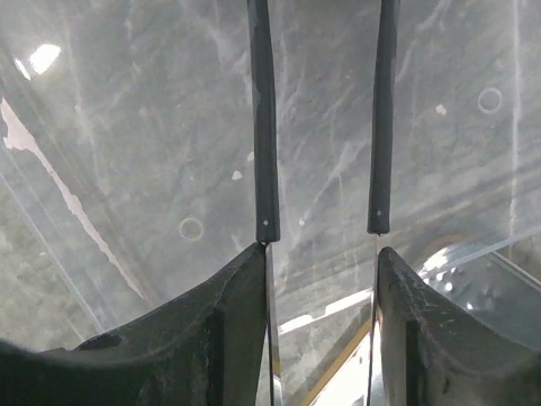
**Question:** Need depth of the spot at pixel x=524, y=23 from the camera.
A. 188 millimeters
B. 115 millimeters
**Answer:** A

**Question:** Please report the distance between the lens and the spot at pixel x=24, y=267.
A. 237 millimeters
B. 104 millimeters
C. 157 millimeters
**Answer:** A

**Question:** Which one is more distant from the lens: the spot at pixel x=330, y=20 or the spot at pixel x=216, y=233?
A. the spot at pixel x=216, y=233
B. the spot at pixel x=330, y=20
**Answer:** A

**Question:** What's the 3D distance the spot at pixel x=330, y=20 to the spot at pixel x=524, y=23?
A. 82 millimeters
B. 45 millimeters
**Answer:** A

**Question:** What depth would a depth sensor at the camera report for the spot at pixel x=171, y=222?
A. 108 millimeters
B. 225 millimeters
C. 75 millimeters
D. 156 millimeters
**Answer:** B

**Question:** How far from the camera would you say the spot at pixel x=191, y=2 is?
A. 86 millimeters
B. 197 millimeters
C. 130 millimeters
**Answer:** B

